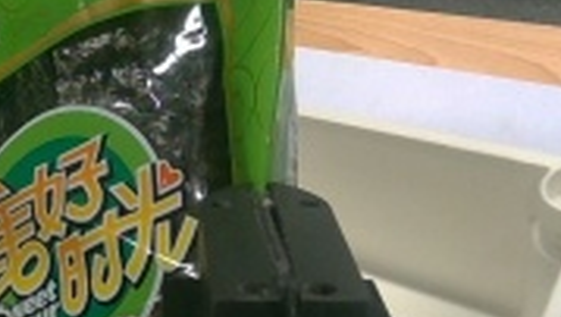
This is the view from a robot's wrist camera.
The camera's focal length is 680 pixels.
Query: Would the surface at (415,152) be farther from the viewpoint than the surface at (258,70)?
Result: yes
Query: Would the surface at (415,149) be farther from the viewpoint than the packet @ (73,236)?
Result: yes
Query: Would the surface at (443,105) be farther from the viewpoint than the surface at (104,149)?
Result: yes
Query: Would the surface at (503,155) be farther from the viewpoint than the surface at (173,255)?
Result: yes
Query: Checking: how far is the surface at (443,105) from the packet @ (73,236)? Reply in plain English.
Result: The vector from the surface at (443,105) to the packet @ (73,236) has a length of 26.3 centimetres.
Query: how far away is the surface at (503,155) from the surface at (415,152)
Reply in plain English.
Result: A string stretched from the surface at (415,152) to the surface at (503,155) would measure 2.8 centimetres.
